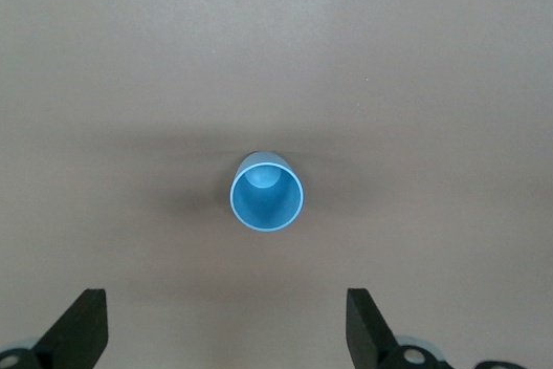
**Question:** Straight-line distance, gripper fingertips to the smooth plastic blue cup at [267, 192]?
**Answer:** 37.3 centimeters

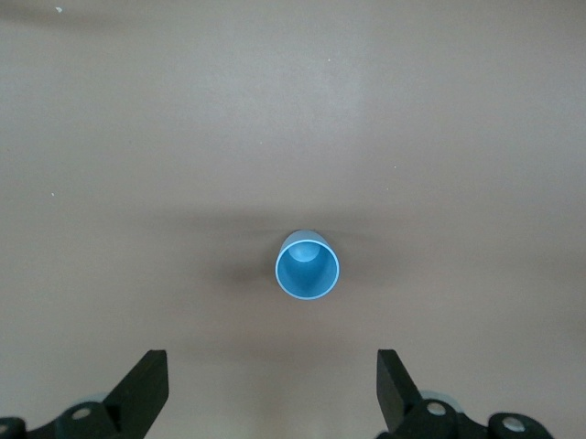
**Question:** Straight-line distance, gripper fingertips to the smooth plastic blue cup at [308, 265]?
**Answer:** 37.2 centimeters

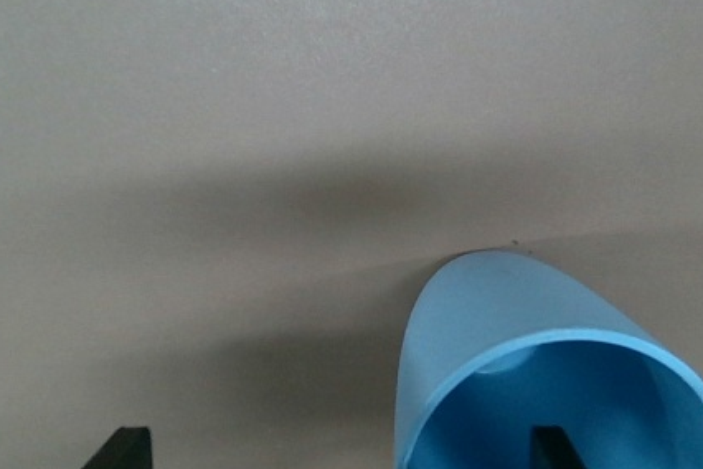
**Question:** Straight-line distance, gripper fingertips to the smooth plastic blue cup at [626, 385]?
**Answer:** 9.7 centimeters

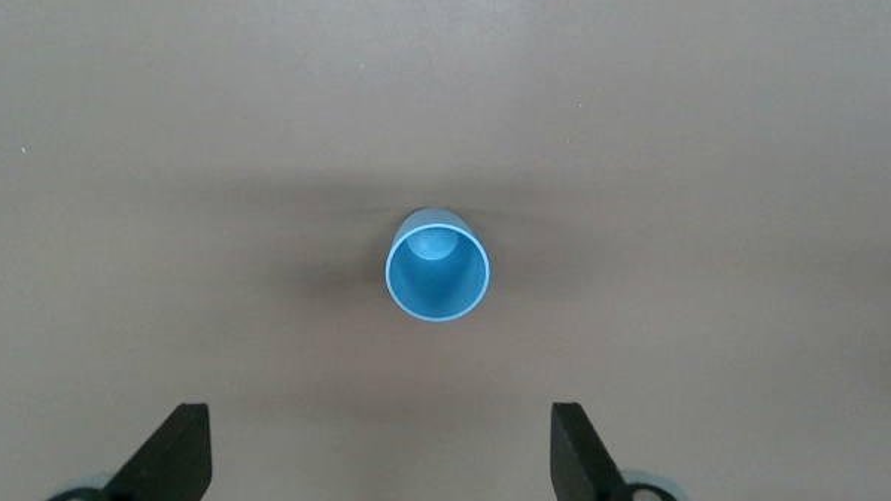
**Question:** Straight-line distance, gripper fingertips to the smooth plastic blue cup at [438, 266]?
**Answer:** 37.2 centimeters

